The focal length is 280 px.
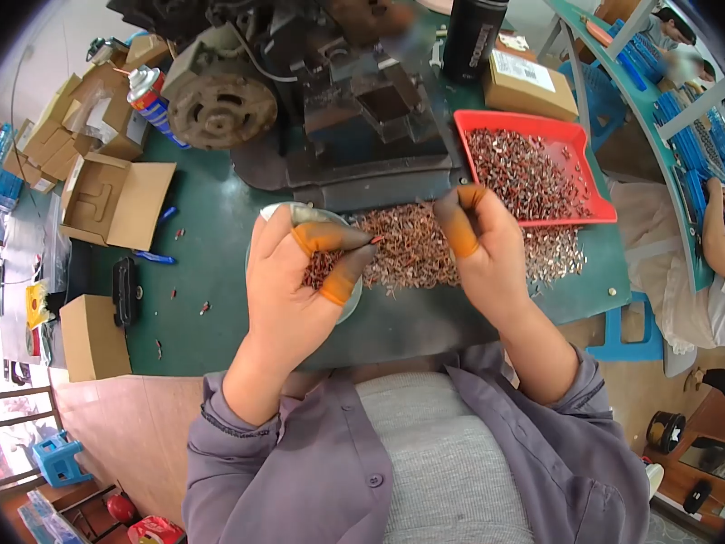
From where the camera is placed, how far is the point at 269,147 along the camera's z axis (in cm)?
33.6

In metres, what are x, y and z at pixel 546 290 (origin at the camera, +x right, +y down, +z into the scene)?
(0.242, 0.021, 0.310)

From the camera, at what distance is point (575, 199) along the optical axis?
0.319 metres

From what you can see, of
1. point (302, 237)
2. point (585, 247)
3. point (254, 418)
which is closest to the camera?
point (302, 237)

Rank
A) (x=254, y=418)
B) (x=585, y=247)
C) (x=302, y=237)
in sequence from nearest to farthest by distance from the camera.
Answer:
(x=302, y=237), (x=254, y=418), (x=585, y=247)

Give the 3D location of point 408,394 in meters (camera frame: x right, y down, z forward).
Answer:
(0.050, 0.133, 0.279)

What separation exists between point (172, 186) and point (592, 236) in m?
0.679

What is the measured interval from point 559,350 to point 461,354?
181 millimetres

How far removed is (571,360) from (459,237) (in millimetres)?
187

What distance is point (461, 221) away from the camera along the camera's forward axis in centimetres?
19.7

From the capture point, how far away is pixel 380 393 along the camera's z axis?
11.42 inches

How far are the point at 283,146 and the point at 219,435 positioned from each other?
13.57 inches

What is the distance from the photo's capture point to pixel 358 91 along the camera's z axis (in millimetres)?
227

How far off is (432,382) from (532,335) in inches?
5.19

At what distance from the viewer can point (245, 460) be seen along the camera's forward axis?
0.728ft

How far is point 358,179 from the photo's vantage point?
1.028 ft

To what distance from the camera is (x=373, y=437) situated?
212mm

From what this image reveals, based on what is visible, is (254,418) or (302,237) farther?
(254,418)

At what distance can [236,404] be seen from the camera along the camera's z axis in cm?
21.7

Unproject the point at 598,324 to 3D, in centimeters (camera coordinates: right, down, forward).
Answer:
(110.5, 22.8, 94.1)

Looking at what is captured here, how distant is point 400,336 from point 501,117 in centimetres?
37.8

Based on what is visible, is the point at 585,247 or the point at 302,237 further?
the point at 585,247
